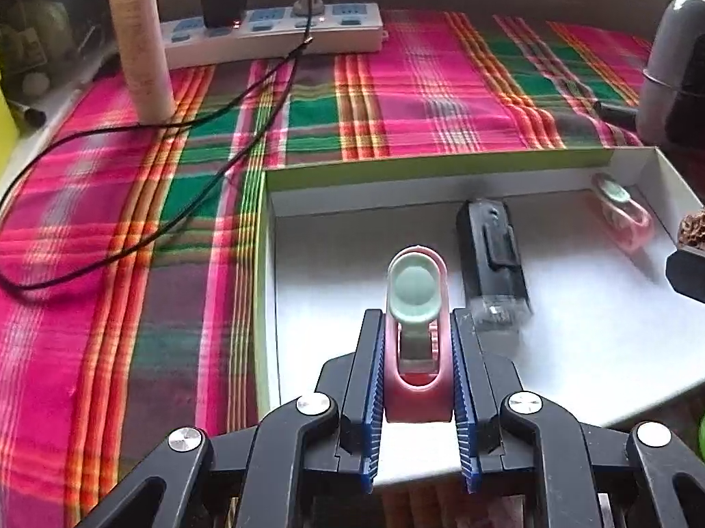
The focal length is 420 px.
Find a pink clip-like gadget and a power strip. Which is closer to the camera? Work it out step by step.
Pink clip-like gadget: pixel (417, 304), depth ~ 11.0 cm
Power strip: pixel (273, 33), depth ~ 33.9 cm
Comparison: 11.0 < 33.9
Closer: pink clip-like gadget
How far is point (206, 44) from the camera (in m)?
0.33
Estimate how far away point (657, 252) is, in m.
0.23
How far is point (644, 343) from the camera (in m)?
0.18
